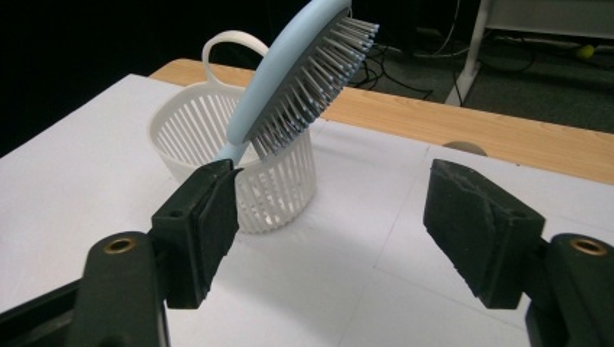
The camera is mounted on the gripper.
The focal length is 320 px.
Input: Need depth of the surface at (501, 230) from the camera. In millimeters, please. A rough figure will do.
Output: approx. 70 mm
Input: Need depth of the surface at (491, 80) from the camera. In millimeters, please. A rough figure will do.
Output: approx. 1488 mm
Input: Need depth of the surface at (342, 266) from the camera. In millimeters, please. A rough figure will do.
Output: approx. 247 mm
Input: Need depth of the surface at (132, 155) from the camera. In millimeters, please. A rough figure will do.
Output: approx. 389 mm
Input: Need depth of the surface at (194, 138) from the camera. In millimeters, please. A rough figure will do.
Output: approx. 305 mm
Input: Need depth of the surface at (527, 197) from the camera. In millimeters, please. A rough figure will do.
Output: approx. 264 mm
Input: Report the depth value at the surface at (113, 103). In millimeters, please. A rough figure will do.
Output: approx. 485 mm
